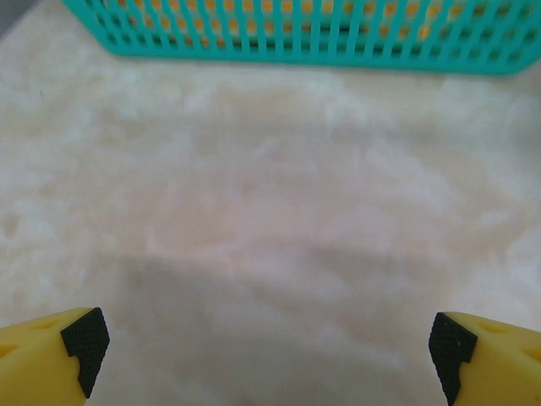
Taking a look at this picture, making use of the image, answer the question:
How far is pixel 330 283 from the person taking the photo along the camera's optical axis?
142mm

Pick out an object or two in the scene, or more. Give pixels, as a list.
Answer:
- mesh basket (321,34)

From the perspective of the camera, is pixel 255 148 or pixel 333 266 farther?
pixel 255 148

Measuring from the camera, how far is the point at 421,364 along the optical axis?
0.404 ft

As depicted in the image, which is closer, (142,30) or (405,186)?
(405,186)

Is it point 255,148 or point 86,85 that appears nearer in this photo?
point 255,148

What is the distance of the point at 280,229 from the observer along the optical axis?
6.21 inches

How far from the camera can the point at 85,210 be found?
0.558ft

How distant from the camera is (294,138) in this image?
0.620ft

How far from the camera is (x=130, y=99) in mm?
216

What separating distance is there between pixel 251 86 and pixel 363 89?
0.071 meters

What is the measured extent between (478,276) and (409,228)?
0.110 ft

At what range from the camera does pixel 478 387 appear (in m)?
0.074

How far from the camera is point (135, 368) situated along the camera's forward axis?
128mm

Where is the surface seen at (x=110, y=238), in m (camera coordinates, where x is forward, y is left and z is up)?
(0.160, 0.075, -0.016)

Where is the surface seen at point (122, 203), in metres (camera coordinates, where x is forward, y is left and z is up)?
(0.171, 0.074, 0.001)

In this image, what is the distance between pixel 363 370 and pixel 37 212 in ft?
0.566

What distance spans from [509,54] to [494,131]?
0.046 meters
